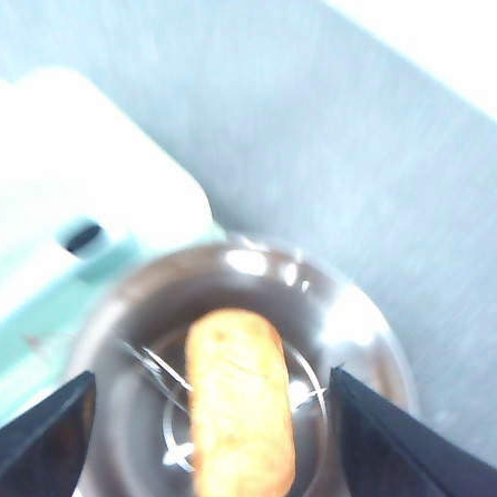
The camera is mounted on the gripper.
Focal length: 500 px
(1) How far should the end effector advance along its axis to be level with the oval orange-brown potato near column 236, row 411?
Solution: 8.0 centimeters
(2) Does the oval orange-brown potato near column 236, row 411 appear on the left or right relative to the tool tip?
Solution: right
